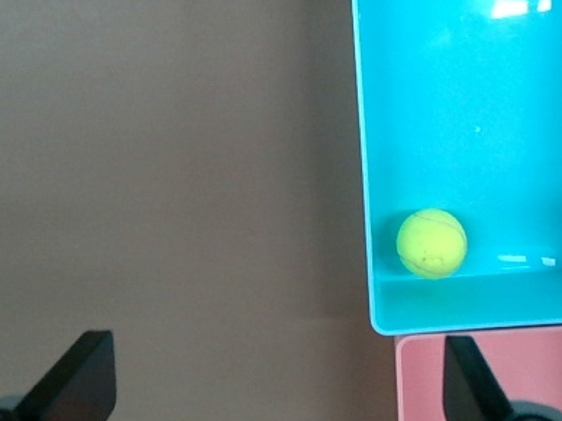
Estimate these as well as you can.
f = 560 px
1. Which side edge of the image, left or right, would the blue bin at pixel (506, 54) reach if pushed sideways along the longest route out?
Left
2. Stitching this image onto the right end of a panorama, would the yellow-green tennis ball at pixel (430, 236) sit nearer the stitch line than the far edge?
No
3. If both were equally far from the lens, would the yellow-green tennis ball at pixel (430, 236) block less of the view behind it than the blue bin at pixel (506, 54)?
Yes
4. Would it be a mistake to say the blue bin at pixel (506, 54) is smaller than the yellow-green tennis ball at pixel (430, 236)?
Yes
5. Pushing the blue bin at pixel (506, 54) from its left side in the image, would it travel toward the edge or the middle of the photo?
The edge
